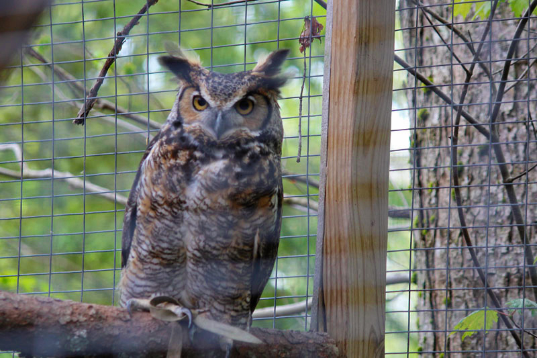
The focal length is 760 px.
i need the depth for the owl at pixel <210, 193>
A) 1.2 meters B) 0.6 meters
Answer: A)
The owl at pixel <210, 193> less wide than 0.6 meters?
A) Yes B) No
Answer: A)
